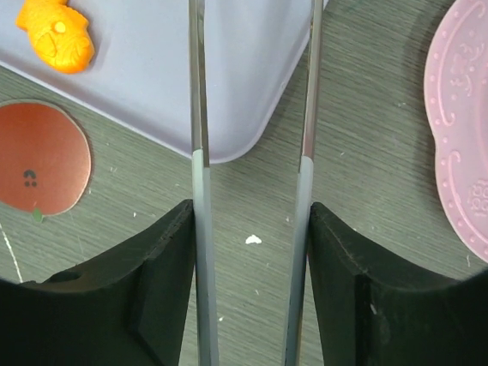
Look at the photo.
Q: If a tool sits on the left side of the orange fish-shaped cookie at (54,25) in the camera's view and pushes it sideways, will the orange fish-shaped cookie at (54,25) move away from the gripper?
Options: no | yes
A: no
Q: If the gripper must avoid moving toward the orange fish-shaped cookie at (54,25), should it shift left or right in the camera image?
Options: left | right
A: right
